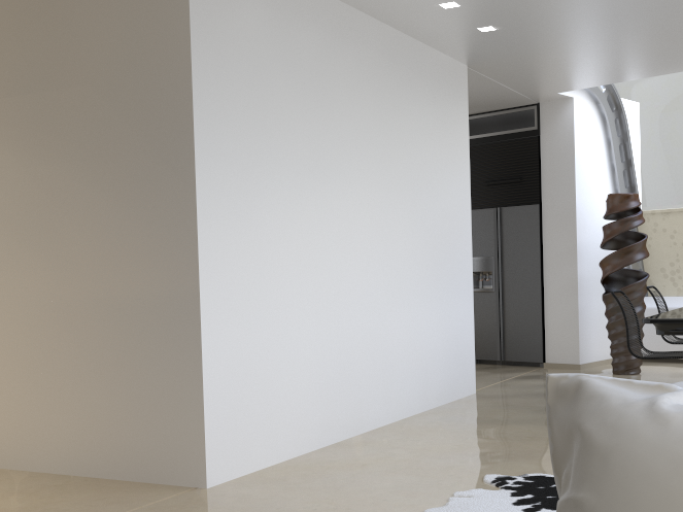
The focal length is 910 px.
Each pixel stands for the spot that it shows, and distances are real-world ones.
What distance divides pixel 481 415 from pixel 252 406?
7.54 feet

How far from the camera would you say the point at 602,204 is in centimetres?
1007

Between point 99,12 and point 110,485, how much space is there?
2541 millimetres

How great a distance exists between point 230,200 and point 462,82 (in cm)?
360

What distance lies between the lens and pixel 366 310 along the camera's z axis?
6.31 meters

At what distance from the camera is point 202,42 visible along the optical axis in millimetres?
4860

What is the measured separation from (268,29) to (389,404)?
2.77 metres

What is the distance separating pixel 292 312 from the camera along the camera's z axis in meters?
5.49

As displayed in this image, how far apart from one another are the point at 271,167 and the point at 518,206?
533 centimetres

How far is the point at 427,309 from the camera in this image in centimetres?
719

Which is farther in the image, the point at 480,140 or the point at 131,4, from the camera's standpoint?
the point at 480,140

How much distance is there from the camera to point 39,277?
531 cm

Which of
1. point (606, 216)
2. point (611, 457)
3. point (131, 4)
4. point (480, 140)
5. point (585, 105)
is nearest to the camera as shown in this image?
point (611, 457)

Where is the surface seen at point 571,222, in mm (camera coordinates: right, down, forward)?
(2459, -365, 9686)

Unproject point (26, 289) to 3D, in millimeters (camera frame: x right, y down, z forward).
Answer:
(-1810, 199, 5367)

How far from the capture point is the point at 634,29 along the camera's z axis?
6.98m

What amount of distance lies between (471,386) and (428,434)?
6.42 ft

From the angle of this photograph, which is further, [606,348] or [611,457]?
[606,348]

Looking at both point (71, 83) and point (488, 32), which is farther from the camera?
point (488, 32)

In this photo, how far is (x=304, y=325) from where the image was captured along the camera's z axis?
5608 mm

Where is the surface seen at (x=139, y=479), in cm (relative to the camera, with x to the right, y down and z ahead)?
(-109, 121, 495)

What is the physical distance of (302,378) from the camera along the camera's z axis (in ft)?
18.2

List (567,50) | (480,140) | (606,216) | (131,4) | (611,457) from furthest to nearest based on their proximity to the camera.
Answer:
(480,140) → (606,216) → (567,50) → (131,4) → (611,457)
